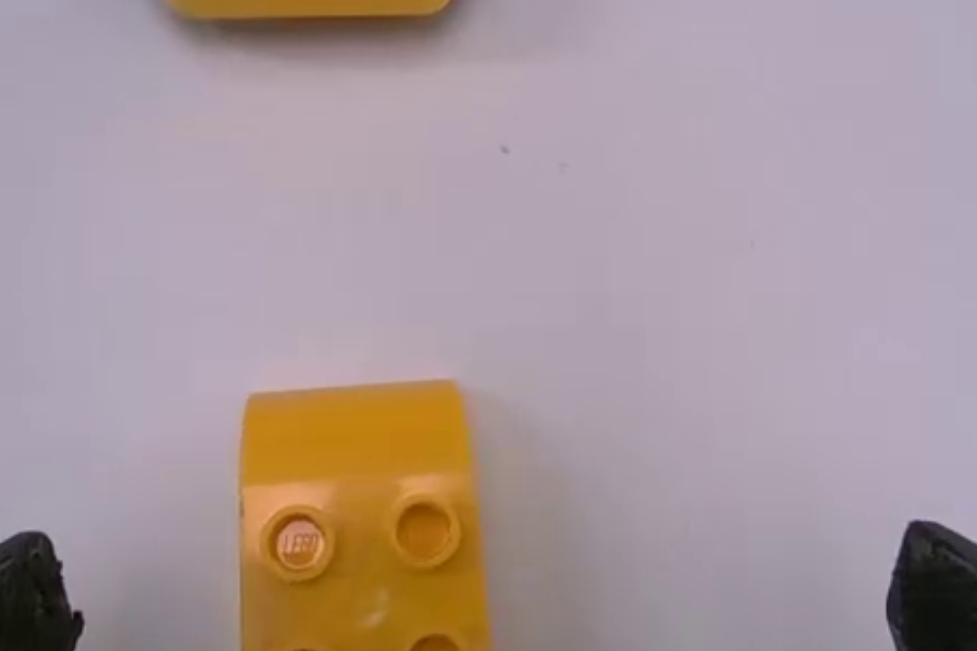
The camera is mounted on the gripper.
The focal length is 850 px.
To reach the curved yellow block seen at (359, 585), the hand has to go left.
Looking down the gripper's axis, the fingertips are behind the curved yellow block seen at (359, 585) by 0.007 meters.
